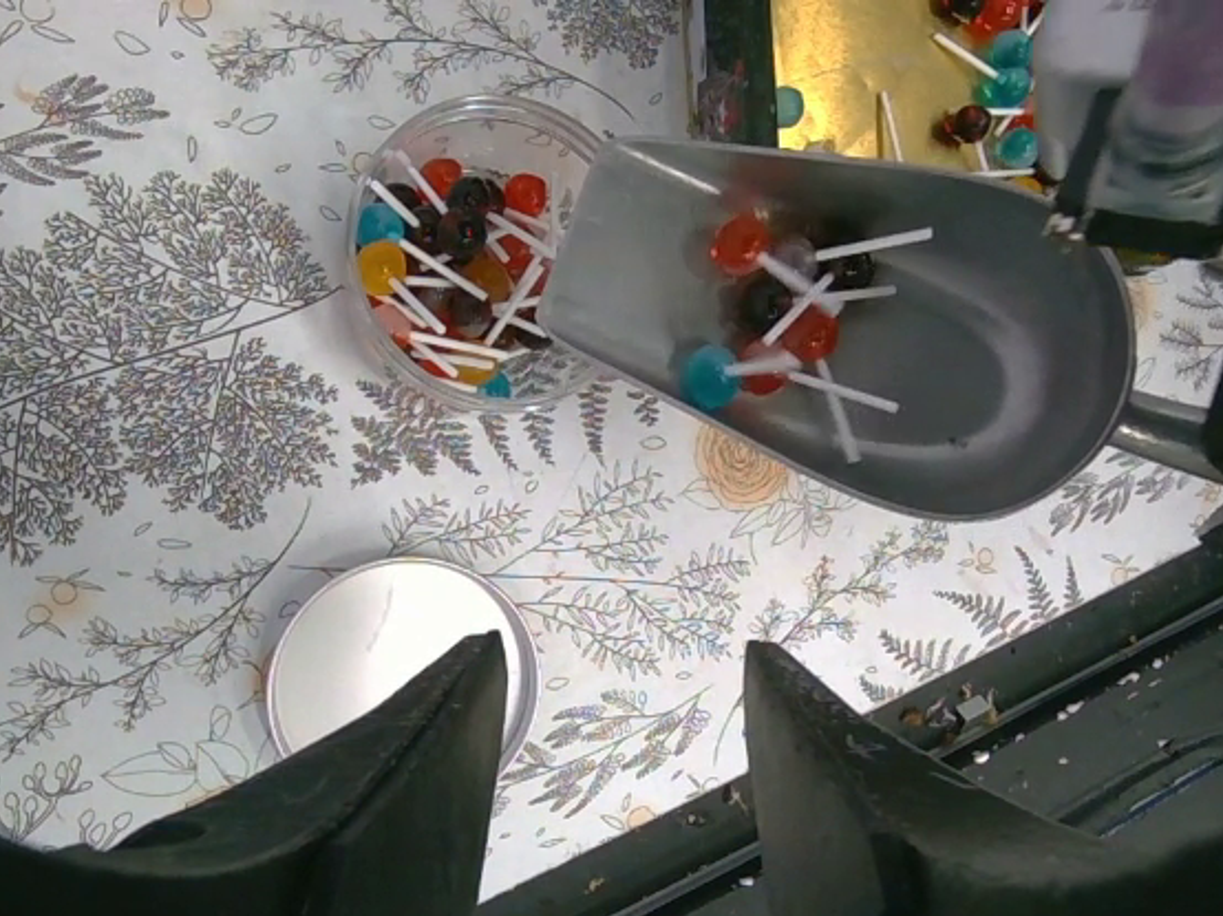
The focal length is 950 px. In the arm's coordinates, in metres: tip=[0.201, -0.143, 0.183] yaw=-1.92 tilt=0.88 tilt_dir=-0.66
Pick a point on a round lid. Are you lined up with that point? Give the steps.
Round lid: pixel (389, 616)
Where the gripper would land, going straight down: (444, 573)
Offset right in the image: about -0.018 m
Offset up in the image: about -0.013 m
Image right, in the arm's axes = (cos(yaw), sin(yaw)) = (cos(-1.92), sin(-1.92)) = (-0.342, -0.940)
Image up, in the arm's axes = (-sin(yaw), cos(yaw)) = (0.940, -0.342)
Move = offset right * image right + offset up * image up = -0.018 * (-0.342, -0.940) + (-0.013) * (0.940, -0.342) = (-0.006, 0.021) m
Goal = tip + move = (0.201, -0.143) + (-0.006, 0.021) = (0.195, -0.122) m
Distance to move = sqrt((-0.006)^2 + 0.021^2) = 0.022 m
Lined up (within 0.02 m)? 0.022 >= 0.02, so no
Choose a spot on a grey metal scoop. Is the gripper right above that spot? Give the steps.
Grey metal scoop: pixel (994, 347)
Where the gripper would land, going straight down: (444, 573)
Offset right in the image: about 0.126 m
Offset up in the image: about 0.065 m
Image right, in the arm's axes = (cos(yaw), sin(yaw)) = (cos(-1.92), sin(-1.92)) = (-0.342, -0.940)
Image up, in the arm's axes = (-sin(yaw), cos(yaw)) = (0.940, -0.342)
Move = offset right * image right + offset up * image up = 0.126 * (-0.342, -0.940) + 0.065 * (0.940, -0.342) = (0.018, -0.141) m
Goal = tip + move = (0.201, -0.143) + (0.018, -0.141) = (0.219, -0.284) m
Distance to move = sqrt(0.018^2 + (-0.141)^2) = 0.142 m
Lined up (within 0.02 m)? 0.142 >= 0.02, so no
